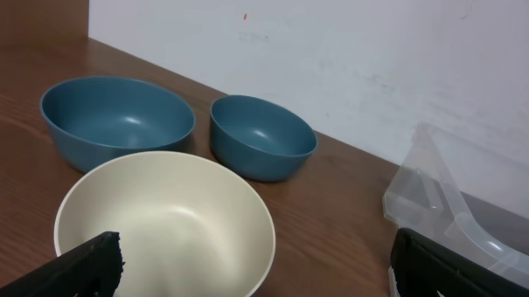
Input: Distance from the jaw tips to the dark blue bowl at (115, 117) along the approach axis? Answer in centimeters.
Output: Estimated 30.7 cm.
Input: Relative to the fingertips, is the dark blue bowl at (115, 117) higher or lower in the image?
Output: In the image, the dark blue bowl at (115, 117) appears higher than the fingertips.
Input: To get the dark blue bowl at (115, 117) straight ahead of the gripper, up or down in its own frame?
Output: It's down in the gripper's frame.
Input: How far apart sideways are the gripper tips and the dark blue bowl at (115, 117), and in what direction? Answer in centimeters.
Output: Close to 19.3 cm left.
